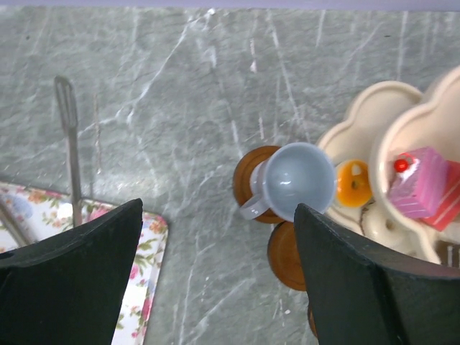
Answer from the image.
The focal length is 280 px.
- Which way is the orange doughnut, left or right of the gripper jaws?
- Going by the photo, right.
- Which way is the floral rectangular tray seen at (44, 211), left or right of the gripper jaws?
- Going by the photo, left.
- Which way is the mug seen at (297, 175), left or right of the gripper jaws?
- Going by the photo, right.
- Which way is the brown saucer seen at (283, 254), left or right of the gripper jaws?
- Going by the photo, right.
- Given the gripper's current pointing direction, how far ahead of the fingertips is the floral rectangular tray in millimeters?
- The floral rectangular tray is 100 mm ahead.
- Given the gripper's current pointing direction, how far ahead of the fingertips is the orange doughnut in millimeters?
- 156 mm in the pointing direction.
